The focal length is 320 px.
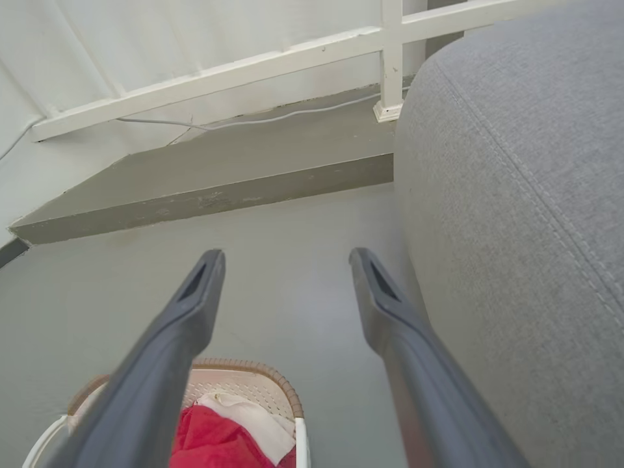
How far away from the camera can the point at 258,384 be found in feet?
1.162

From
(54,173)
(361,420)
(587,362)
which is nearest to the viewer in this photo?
(587,362)

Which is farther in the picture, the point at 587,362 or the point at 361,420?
the point at 361,420

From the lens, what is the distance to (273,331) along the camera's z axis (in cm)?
50.5

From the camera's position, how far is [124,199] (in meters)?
0.710

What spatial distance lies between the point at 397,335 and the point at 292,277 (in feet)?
1.633

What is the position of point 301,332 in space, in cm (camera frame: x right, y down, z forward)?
(-1.6, 15.3, 49.5)

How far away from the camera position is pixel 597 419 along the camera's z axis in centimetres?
14.1

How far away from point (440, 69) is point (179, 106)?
28.34 inches

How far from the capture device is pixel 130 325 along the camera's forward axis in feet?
1.823

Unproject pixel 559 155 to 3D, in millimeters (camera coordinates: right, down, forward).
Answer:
(141, -45, 194)

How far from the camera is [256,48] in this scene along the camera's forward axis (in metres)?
0.792

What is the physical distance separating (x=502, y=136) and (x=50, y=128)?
2.923 feet

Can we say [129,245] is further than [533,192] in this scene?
Yes

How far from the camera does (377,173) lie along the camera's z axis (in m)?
0.666

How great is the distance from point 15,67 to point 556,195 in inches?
36.96

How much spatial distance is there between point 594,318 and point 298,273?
1.471 ft

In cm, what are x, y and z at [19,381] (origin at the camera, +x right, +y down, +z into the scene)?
(-53.6, 27.4, 51.3)

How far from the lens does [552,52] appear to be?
0.818ft

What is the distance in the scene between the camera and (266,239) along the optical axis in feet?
2.100

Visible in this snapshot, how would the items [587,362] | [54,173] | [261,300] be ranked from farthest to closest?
1. [54,173]
2. [261,300]
3. [587,362]

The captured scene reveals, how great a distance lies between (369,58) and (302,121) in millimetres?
230

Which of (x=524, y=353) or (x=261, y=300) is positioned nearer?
(x=524, y=353)
